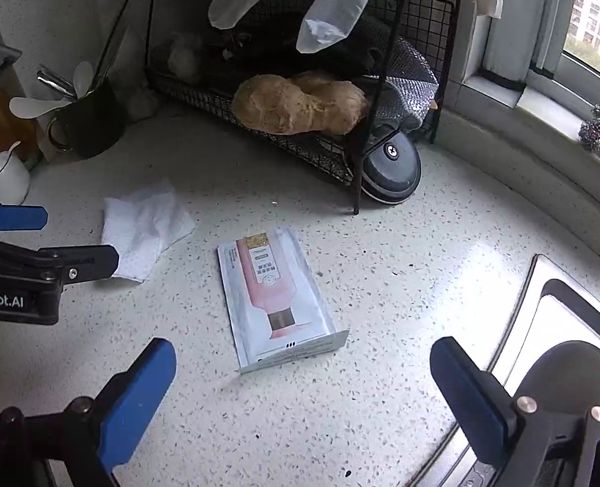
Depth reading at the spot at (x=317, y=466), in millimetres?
123 mm
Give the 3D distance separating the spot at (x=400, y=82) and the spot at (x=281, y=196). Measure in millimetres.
127 mm
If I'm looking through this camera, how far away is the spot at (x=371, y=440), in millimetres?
130 mm
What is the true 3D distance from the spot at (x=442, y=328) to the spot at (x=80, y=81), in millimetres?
461 mm
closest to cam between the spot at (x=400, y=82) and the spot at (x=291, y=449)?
the spot at (x=291, y=449)
